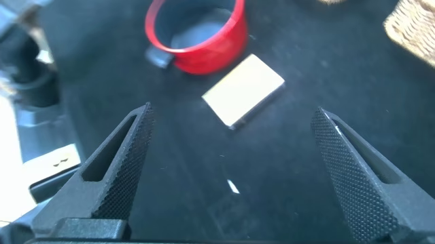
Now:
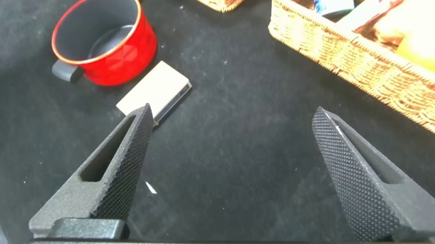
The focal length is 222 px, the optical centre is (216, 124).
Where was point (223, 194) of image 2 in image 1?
[311, 208]
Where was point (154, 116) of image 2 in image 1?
[241, 114]
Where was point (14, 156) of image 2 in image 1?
[110, 130]
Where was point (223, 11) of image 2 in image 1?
[329, 3]
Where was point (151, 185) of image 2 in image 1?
[234, 184]
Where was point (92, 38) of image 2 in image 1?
[182, 24]
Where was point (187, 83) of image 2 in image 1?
[282, 83]
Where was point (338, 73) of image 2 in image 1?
out of view
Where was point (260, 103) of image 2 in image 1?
[365, 116]
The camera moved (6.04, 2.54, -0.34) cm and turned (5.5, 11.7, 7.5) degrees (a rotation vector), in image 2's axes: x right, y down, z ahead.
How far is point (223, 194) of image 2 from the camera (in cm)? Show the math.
Match in image 1: (311, 208)
Lens distortion: small
Corrected for the turn = (311, 208) rotated by (-5.5, -11.7, -7.5) degrees = (275, 217)
Disparity in x = 275 - 223 = 52 px
Pixels from centre = 275 - 216 = 59 px
Depth = (focal length × move right - pixels from centre × move ahead) / disparity = (222 × 6.04 - 59 × (-0.34)) / 52 = (1340.88 - (-20.06)) / 52 = 1360.94 / 52 = 26.2 cm
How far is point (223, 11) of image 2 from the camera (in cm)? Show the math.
Match in image 1: (329, 3)
Lens distortion: small
Corrected for the turn = (329, 3) rotated by (-5.5, -11.7, -7.5) degrees = (260, 27)
Disparity in x = 260 - 223 = 37 px
Pixels from centre = 260 - 216 = 44 px
Depth = (focal length × move right - pixels from centre × move ahead) / disparity = (222 × 6.04 - 44 × (-0.34)) / 37 = (1340.88 - (-14.96)) / 37 = 1355.84 / 37 = 36.6 cm
